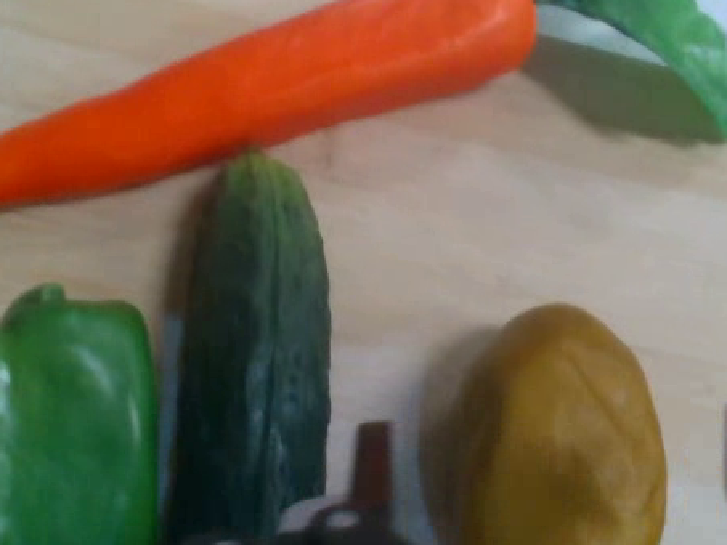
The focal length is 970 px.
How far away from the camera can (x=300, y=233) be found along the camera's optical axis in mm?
262

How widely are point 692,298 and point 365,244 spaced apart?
4.35 inches

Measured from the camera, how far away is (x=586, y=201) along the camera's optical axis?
31.9cm

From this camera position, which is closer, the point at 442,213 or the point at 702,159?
the point at 442,213

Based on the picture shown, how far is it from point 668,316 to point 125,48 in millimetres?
190

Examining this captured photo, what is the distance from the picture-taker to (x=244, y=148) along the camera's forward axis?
28.5 centimetres

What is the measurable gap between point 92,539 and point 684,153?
0.230 meters

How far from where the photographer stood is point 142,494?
0.216 metres

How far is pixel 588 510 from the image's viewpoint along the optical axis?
228 mm

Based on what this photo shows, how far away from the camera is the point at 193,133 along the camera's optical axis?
0.894 ft

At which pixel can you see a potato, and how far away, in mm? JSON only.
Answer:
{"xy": [560, 456], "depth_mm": 235}

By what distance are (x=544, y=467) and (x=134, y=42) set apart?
176mm

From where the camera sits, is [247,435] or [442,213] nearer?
[247,435]

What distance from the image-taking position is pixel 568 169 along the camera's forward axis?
32.1cm

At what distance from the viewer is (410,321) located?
295mm

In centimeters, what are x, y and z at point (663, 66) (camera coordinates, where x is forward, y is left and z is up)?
(33.9, -10.4, 7.2)

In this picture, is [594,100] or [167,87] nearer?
[167,87]

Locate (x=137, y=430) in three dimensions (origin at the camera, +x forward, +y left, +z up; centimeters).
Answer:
(21.6, 5.0, -3.5)
